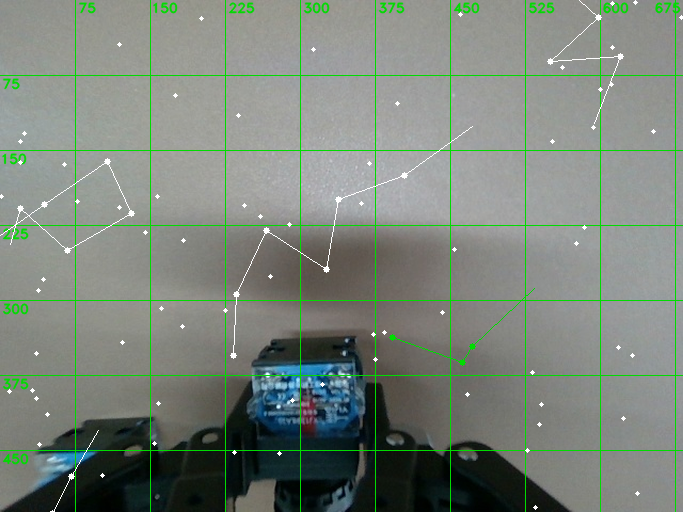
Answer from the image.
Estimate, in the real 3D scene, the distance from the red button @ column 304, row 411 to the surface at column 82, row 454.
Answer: around 9.6 centimeters
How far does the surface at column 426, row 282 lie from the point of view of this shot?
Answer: around 17.3 centimeters
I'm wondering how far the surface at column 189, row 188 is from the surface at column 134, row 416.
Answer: around 10.6 centimeters
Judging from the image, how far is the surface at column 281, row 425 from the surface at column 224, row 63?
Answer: around 14.2 centimeters
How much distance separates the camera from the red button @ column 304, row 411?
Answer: around 13.0 centimeters
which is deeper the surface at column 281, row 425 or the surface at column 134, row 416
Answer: the surface at column 134, row 416
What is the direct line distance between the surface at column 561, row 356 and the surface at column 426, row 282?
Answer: around 6.5 centimeters
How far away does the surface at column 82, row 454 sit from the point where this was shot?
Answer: around 15.8 centimeters
